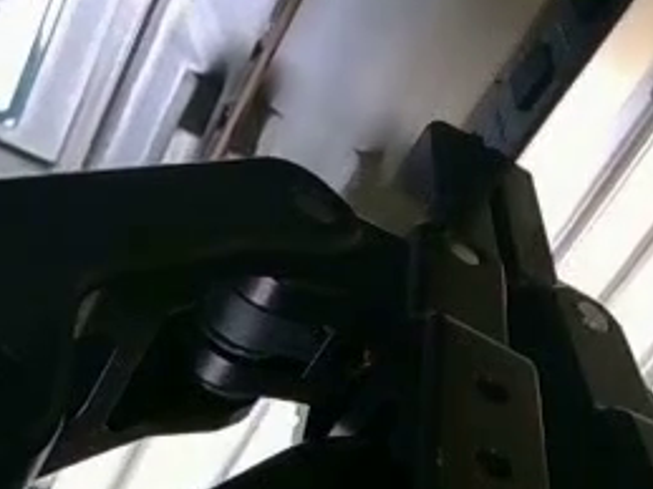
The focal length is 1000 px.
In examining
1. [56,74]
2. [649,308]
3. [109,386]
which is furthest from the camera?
[649,308]

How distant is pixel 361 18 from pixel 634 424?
0.374 feet

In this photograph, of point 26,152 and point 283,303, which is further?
point 26,152

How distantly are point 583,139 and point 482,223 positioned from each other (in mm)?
86

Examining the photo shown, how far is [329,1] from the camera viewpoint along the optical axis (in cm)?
18.6

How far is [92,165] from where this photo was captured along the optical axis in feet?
0.67

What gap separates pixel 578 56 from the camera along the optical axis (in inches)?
5.47

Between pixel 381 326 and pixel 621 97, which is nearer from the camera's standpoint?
pixel 381 326

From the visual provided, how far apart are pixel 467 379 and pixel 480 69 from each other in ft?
0.37

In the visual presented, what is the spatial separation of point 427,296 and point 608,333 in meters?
0.03

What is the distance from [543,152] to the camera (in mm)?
207

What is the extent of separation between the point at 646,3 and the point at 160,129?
3.89 inches

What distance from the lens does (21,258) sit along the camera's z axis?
0.288 feet

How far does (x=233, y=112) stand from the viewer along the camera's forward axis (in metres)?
0.19

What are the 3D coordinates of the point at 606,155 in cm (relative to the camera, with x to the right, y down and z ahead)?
(5.9, -1.9, 20.7)

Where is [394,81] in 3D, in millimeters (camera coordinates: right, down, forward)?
(13, -31, 192)

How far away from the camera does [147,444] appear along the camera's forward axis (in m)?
0.26

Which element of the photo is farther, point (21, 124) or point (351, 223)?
point (21, 124)

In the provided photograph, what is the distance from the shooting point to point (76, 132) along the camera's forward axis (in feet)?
0.64

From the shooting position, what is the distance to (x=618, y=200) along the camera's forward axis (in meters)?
0.21

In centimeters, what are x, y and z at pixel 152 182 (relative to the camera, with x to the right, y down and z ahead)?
(-1.7, -0.6, 10.4)

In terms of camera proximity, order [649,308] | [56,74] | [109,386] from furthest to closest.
[649,308]
[56,74]
[109,386]
